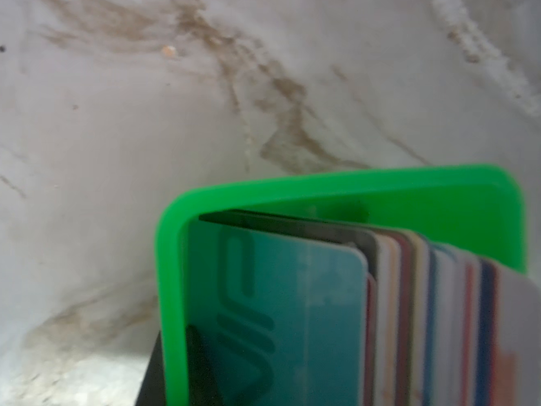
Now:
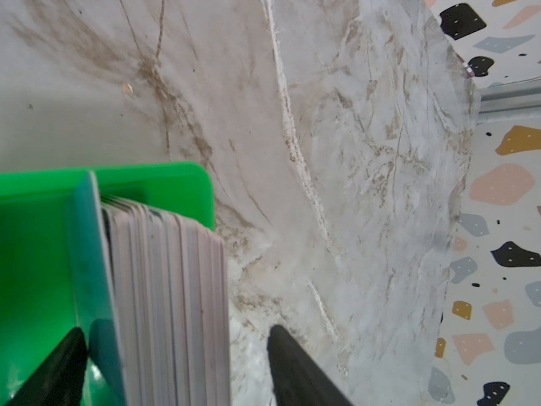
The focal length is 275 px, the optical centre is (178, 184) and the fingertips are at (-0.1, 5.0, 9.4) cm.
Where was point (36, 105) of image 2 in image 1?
[81, 104]
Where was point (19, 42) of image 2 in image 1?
[54, 48]
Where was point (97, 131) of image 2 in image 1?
[144, 111]
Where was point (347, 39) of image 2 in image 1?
out of view
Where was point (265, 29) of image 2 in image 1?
out of view
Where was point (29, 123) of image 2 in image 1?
[79, 124]
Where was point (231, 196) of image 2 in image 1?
[354, 146]
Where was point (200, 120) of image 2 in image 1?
[277, 55]
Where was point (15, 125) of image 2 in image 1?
[67, 130]
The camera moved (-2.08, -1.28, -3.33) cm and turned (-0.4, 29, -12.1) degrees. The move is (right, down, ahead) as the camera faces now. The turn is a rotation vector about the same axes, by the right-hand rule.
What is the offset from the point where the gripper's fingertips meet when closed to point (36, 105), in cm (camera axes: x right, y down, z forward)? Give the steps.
Same point in image 1: (81, 104)
Lens distortion: small
Without the rotation = (81, 104) rotated by (0.4, -29, 12.1) degrees = (-99, 26)
Disparity in x = -99 − 36 = -135 px
Pixels from centre = -99 − 178 = -277 px
Depth = (focal length × move right − pixels from centre × move ahead) ÷ disparity = (275 × (-2.08) − (-277) × (-3.33)) ÷ (-135) = (-572 − 922.41) ÷ (-135) = -1494.41 ÷ (-135) = 11.1 cm
Right of the camera ≈ -5.8 cm
Down from the camera ≈ -3.0 cm
From the fingertips = (right, down, depth) − fingertips = (-5.8, -3.0, 11.1) − (-0.1, 5.0, 9.4) = (-5.7, -8.0, 1.7) cm
Between the fingers? no
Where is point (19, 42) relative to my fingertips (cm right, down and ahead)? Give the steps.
Same point in image 1: (54, 48)
Lens distortion: small
Without the rotation = (54, 48) rotated by (0.4, -29, 12.1) degrees = (-131, -72)
Disparity in x = -131 − 19 = -150 px
Pixels from centre = -131 − 178 = -309 px
Depth = (focal length × move right − pixels from centre × move ahead) ÷ disparity = (275 × (-2.08) − (-309) × (-3.33)) ÷ (-150) = (-572 − 1028.97) ÷ (-150) = -1600.97 ÷ (-150) = 10.7 cm
Right of the camera ≈ -6.2 cm
Down from the camera ≈ -5.2 cm
From the fingertips = (right, down, depth) − fingertips = (-6.2, -5.2, 10.7) − (-0.1, 5.0, 9.4) = (-6.1, -10.2, 1.3) cm
Between the fingers? no
